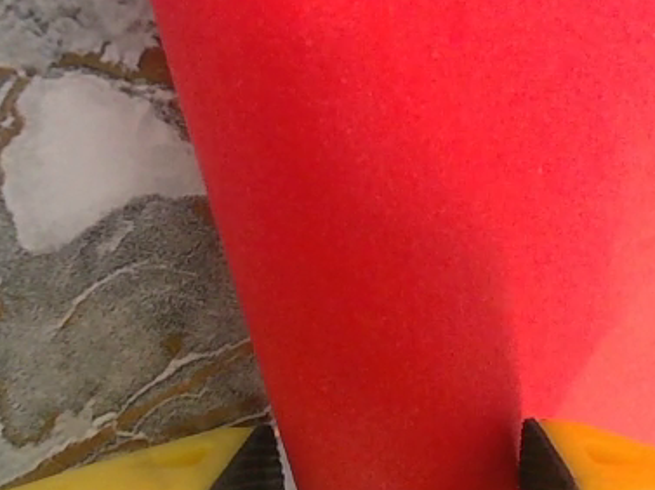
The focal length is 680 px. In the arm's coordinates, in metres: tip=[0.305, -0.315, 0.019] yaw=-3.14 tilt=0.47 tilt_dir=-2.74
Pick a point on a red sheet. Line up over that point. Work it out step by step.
Red sheet: pixel (447, 4)
Where the gripper would land: (393, 457)
Offset right in the image: about 0.006 m
Offset up in the image: about 0.060 m
Image right, in the arm's axes = (cos(yaw), sin(yaw)) = (cos(-3.14), sin(-3.14)) = (-1.000, -0.002)
Image up, in the arm's axes = (-sin(yaw), cos(yaw)) = (0.002, -1.000)
Move = offset right * image right + offset up * image up = 0.006 * (-1.000, -0.002) + 0.060 * (0.002, -1.000) = (-0.006, -0.060) m
Goal = tip + move = (0.305, -0.315) + (-0.006, -0.060) = (0.299, -0.375) m
Length of the move = sqrt((-0.006)^2 + (-0.060)^2) = 0.060 m
Lined up to begin with (within 0.02 m)? 0.060 >= 0.02, so no
